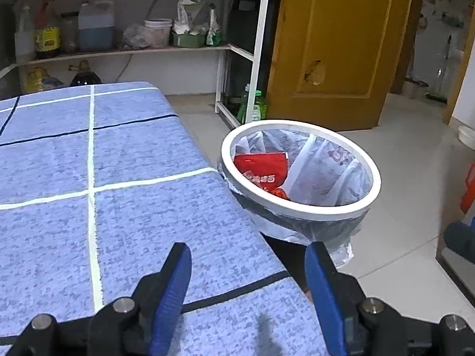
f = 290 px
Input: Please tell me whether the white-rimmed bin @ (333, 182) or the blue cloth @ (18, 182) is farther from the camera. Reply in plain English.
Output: Comparing the white-rimmed bin @ (333, 182) with the blue cloth @ (18, 182), the object at greater depth is the white-rimmed bin.
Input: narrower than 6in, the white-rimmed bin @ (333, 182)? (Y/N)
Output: N
